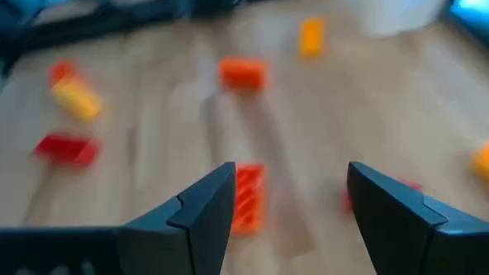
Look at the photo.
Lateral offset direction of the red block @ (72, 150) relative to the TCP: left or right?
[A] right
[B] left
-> [B] left
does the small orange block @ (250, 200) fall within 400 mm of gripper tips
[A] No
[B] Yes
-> [B] Yes
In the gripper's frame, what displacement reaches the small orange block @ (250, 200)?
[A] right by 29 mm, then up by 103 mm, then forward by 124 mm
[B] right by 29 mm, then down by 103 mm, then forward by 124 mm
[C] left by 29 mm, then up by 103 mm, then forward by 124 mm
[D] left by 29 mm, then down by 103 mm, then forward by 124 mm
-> [D] left by 29 mm, then down by 103 mm, then forward by 124 mm
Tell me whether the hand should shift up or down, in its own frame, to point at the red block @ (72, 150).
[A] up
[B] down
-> [B] down
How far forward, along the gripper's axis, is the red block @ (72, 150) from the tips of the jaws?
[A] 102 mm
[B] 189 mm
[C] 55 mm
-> [B] 189 mm
